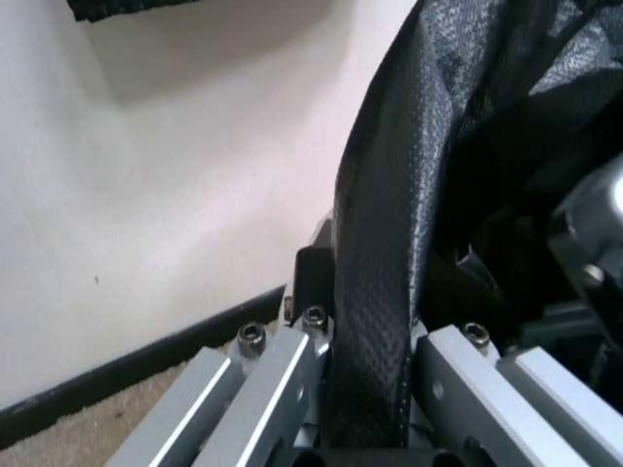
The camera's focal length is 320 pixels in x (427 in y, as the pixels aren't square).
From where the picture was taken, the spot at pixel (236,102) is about 14.7 inches away.
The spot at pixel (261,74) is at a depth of 14.6 inches.
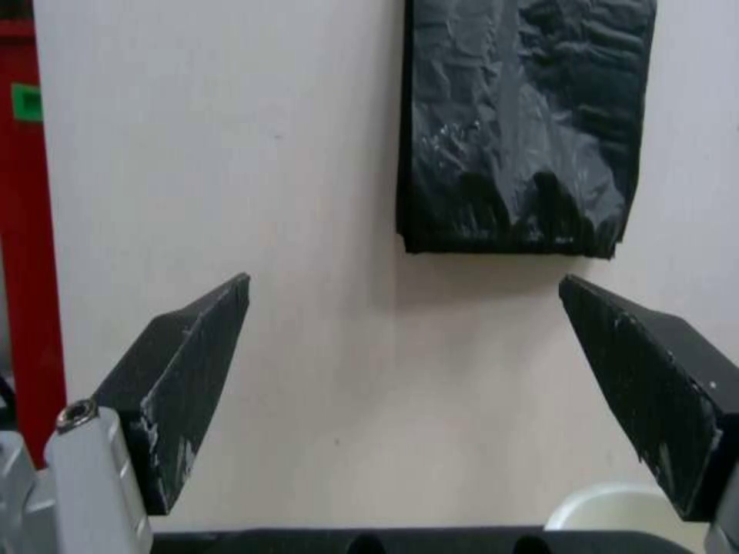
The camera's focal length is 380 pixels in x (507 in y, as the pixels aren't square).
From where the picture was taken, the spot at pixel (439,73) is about 16.7 inches away.
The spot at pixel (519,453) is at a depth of 23.6 inches.
